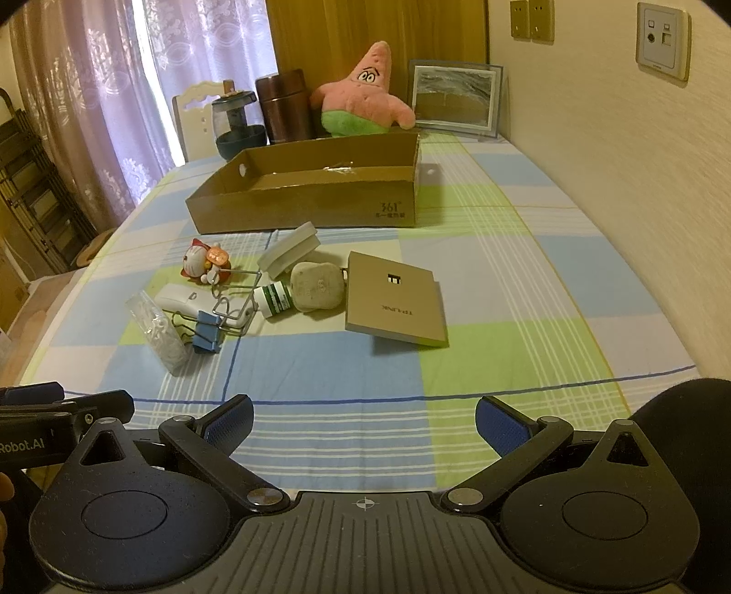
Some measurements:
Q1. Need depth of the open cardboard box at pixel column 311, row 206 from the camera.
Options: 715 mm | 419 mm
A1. 419 mm

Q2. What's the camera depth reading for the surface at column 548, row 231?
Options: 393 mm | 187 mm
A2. 393 mm

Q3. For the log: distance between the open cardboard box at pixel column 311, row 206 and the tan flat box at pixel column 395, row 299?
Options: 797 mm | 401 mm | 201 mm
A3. 201 mm

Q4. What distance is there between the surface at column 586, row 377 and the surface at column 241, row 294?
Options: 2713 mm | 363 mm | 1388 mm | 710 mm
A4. 363 mm

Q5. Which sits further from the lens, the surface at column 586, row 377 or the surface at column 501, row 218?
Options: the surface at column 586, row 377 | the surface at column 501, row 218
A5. the surface at column 501, row 218

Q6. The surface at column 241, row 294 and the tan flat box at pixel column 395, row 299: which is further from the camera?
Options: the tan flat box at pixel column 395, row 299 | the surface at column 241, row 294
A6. the surface at column 241, row 294

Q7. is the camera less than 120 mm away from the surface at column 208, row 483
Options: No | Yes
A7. Yes

